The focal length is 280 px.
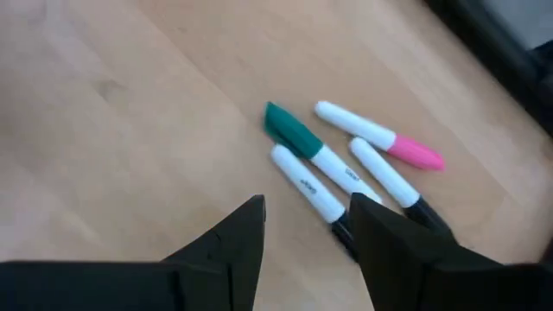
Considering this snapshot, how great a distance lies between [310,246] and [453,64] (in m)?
0.176

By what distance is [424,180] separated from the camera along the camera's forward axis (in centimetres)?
19.5

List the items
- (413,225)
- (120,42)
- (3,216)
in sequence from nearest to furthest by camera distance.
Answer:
(413,225), (3,216), (120,42)

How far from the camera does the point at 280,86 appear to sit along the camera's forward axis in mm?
179

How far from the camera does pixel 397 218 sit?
8.2 centimetres

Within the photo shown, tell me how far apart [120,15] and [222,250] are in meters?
0.162

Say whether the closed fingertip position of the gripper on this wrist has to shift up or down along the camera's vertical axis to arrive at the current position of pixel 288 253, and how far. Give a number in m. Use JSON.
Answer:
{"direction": "down", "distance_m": 0.037}

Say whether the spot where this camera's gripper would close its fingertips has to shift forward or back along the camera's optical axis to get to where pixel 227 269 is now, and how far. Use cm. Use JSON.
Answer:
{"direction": "back", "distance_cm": 5.2}

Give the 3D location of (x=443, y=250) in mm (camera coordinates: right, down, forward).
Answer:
(38, 21, 63)

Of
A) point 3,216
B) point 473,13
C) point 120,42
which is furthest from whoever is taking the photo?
point 473,13

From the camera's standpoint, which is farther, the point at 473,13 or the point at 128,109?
the point at 473,13

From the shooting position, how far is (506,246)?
202 mm

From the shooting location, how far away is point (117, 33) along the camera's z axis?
0.158 metres

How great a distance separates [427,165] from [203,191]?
14.4 centimetres

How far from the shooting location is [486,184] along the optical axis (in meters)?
0.209

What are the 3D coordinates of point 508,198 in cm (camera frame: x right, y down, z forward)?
(17.6, 3.2, 21.2)

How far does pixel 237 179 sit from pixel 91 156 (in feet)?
0.249

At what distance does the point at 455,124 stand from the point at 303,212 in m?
0.140

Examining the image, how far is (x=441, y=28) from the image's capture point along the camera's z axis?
0.211 meters

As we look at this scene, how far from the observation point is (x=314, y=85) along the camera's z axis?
18.6cm

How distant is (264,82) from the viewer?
6.97 inches

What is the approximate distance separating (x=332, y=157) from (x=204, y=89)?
0.282 feet

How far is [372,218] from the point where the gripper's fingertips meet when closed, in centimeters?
3.1

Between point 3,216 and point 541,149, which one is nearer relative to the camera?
point 3,216

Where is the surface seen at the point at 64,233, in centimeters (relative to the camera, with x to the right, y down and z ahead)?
(-10.2, 3.7, 13.3)

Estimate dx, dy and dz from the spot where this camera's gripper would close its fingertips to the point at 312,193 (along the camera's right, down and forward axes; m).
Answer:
(0.010, 0.003, 0.056)

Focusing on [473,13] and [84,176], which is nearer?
[84,176]
